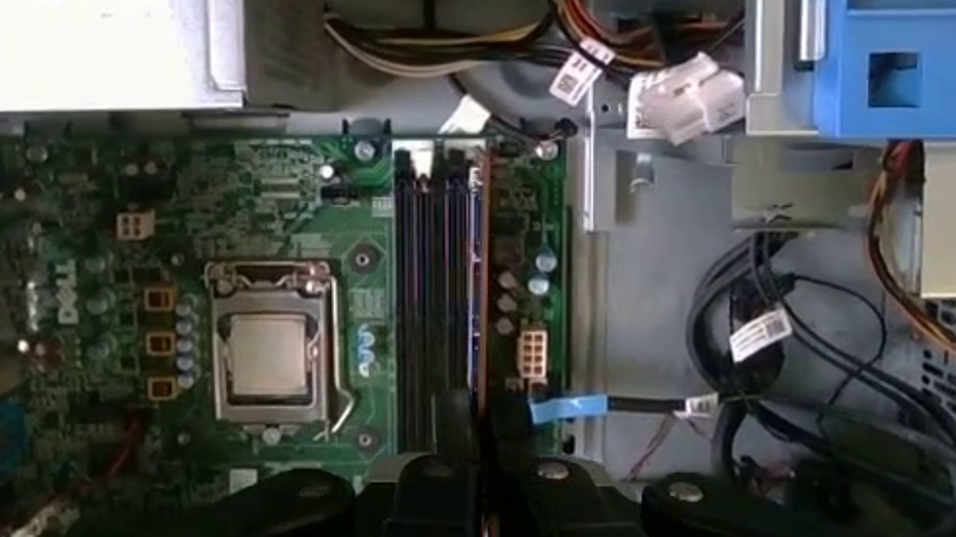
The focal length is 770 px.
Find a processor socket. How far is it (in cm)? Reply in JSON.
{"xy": [272, 309], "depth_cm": 30.9}
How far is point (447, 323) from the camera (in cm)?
30.6
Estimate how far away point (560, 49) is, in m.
0.30
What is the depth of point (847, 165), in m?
0.26
